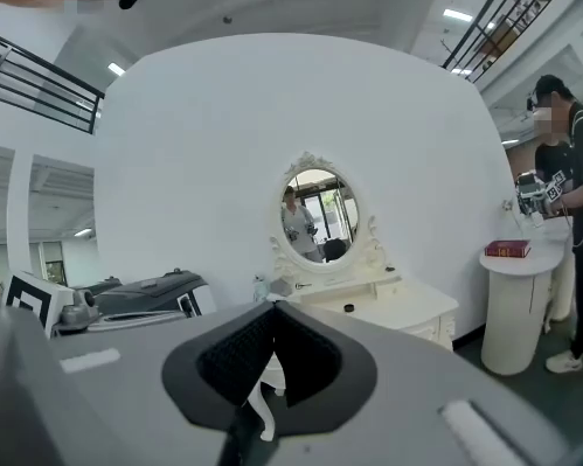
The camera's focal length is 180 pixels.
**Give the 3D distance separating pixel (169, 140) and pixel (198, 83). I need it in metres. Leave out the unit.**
0.56

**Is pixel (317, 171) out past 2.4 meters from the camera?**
no

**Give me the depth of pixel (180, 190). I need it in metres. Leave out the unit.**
1.12

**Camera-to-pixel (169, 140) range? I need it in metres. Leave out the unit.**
1.11

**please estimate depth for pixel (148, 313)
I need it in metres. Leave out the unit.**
0.52

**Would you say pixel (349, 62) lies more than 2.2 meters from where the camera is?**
no

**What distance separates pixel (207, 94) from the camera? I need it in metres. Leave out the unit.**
1.05

